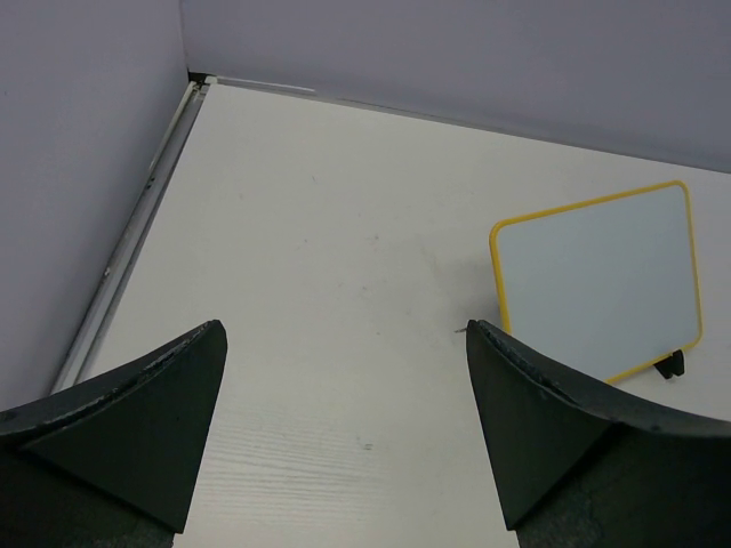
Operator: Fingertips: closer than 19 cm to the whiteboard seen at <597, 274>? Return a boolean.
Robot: False
